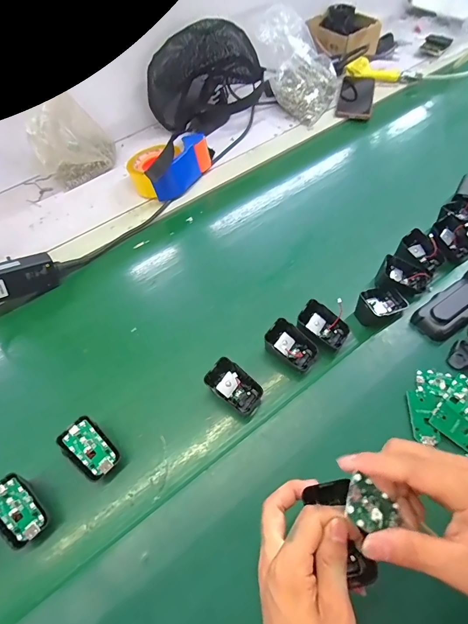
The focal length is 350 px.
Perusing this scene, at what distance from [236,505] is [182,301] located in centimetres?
31.3

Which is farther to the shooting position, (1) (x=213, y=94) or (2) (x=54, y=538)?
(1) (x=213, y=94)

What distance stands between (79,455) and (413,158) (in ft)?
3.553

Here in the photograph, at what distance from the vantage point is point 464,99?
886 millimetres

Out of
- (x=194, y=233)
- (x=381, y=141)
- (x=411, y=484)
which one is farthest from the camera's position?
(x=381, y=141)

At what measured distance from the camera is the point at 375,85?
0.843 metres

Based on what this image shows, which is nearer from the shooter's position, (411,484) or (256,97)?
(411,484)

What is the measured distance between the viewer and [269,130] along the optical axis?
0.776 m

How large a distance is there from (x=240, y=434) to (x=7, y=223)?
0.595m

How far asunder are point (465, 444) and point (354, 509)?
249 millimetres

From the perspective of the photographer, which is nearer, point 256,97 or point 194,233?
point 194,233

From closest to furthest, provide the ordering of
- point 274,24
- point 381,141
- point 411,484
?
point 411,484 < point 274,24 < point 381,141

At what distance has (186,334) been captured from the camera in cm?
55.9

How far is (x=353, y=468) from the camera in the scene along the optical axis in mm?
242

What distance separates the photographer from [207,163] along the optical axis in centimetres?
68.3

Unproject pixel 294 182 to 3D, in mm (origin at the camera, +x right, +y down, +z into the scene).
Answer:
(118, -252, 675)

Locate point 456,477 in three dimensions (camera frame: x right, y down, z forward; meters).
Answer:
(0.145, 0.107, 0.225)

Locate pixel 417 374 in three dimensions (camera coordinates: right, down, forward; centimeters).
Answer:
(23.5, 8.0, 44.3)

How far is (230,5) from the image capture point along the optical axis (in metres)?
1.262

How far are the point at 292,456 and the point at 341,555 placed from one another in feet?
0.520

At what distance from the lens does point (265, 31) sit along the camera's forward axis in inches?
27.39

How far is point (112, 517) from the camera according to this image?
0.382 metres

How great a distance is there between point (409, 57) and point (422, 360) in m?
0.908
